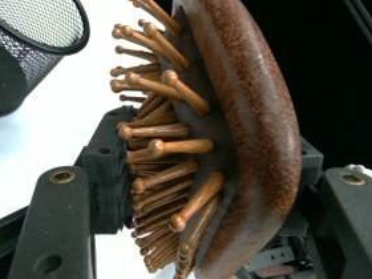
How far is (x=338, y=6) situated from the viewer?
0.99m

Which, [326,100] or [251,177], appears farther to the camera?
[326,100]

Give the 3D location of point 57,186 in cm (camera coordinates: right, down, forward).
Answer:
(-3.1, 1.2, 6.9)

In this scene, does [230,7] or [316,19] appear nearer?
[230,7]

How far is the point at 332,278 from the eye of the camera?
2.77 inches

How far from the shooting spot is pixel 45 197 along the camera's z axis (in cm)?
6.5

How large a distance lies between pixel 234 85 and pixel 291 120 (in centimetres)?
1.5

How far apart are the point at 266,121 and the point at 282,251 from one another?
0.18 m

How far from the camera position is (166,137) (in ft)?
0.29

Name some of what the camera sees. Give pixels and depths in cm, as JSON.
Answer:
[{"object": "hairbrush", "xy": [247, 124], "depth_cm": 6.4}]

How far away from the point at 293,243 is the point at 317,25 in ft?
3.34

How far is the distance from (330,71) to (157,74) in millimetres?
1092

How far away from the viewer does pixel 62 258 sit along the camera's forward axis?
0.164 feet

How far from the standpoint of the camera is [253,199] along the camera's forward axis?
66 mm

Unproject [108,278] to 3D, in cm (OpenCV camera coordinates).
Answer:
(-6.8, 12.1, 25.1)

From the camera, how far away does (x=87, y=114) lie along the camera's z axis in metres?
0.31

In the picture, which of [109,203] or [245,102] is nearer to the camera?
[245,102]

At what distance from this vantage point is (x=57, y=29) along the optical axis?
0.738 feet
